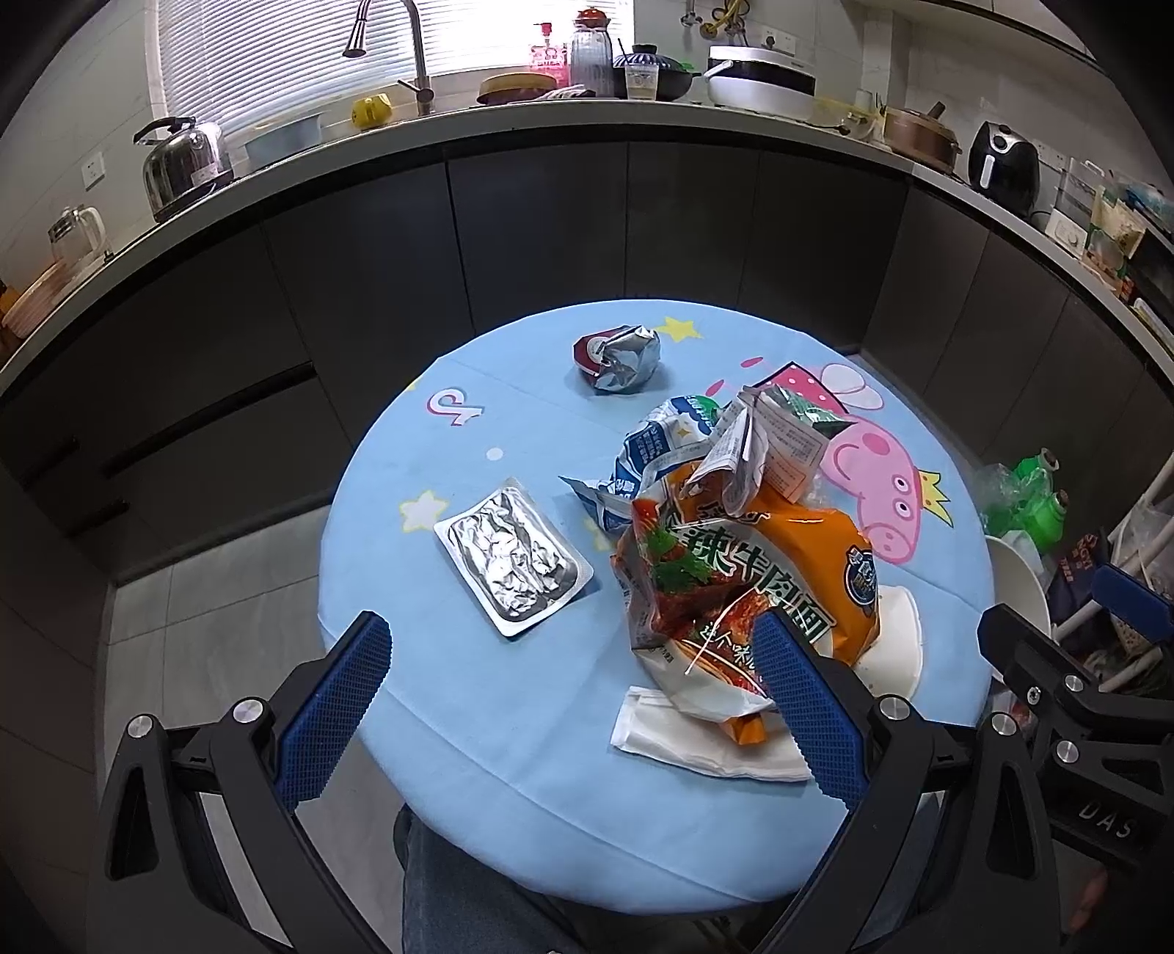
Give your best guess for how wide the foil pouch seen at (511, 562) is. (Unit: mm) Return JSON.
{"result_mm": 67}
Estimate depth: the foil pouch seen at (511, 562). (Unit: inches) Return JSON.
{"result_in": 11.0}
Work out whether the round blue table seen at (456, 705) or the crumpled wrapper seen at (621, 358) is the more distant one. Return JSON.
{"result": "crumpled wrapper"}
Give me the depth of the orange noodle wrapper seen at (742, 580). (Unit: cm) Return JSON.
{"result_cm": 21.3}
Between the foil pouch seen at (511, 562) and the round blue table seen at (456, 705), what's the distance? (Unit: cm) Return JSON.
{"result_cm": 9.6}
